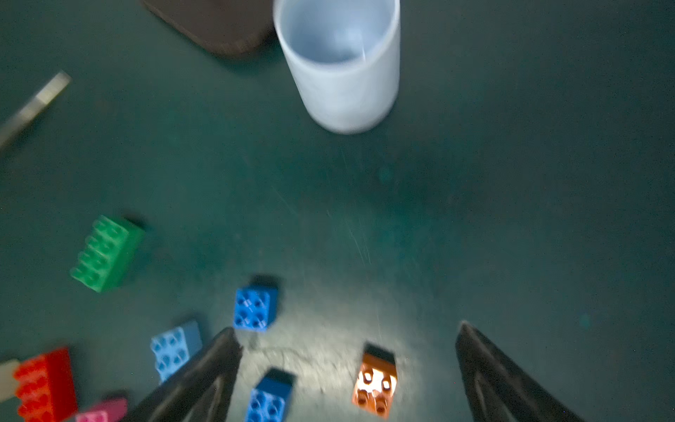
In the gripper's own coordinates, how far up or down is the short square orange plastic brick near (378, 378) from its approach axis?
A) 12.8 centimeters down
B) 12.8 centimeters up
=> A) 12.8 centimeters down
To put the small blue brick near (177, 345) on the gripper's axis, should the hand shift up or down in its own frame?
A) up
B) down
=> B) down
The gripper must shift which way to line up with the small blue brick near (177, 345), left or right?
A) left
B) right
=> A) left
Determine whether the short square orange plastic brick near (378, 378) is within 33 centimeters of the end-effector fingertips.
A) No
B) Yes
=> B) Yes
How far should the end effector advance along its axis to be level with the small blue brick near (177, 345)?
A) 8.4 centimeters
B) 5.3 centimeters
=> A) 8.4 centimeters
